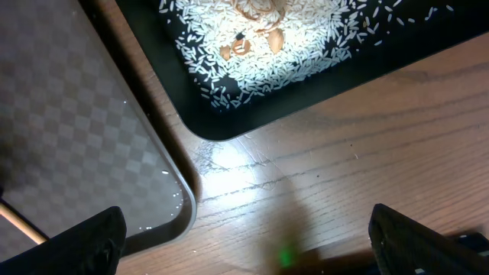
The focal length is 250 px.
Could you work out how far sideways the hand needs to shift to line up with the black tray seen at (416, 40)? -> About 4.8 in right.
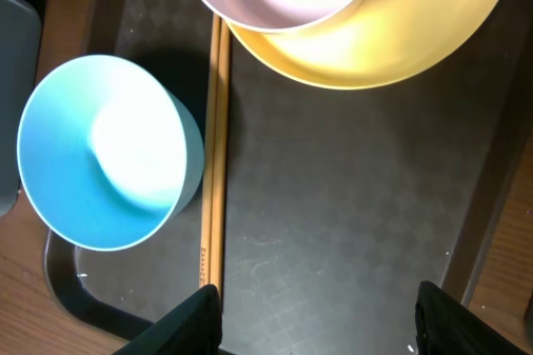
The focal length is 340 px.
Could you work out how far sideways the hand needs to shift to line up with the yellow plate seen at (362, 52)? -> About 1.3 in right.
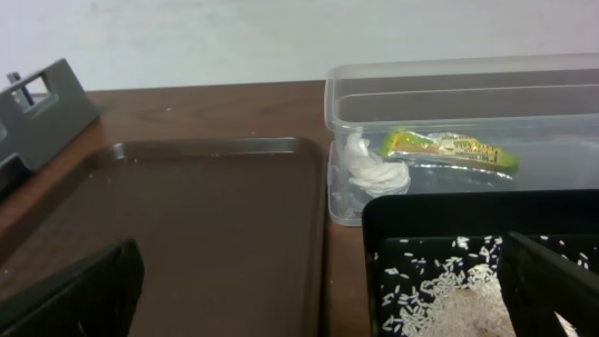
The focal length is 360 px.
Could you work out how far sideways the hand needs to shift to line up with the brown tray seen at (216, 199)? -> About 3.9 in left.
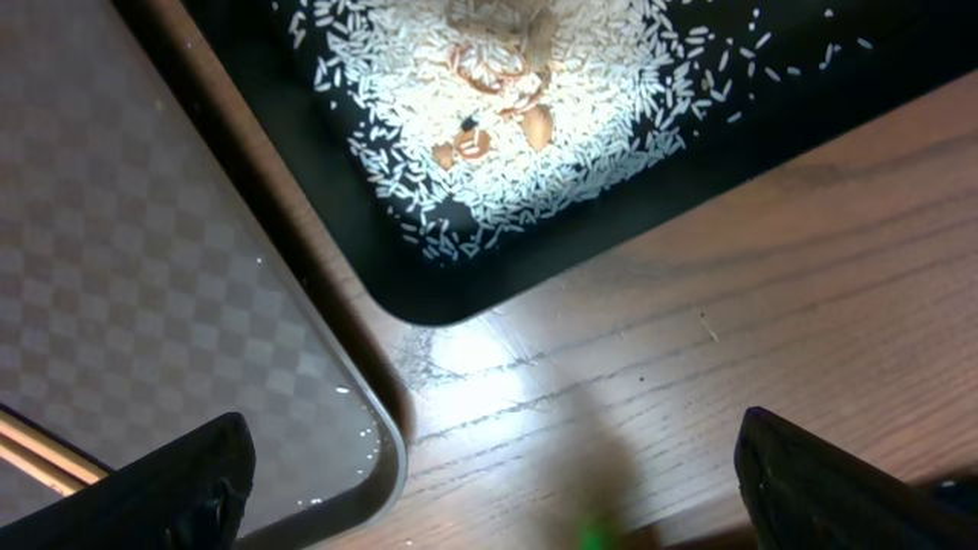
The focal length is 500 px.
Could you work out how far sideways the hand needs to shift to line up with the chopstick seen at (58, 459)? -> About 8.4 in left.
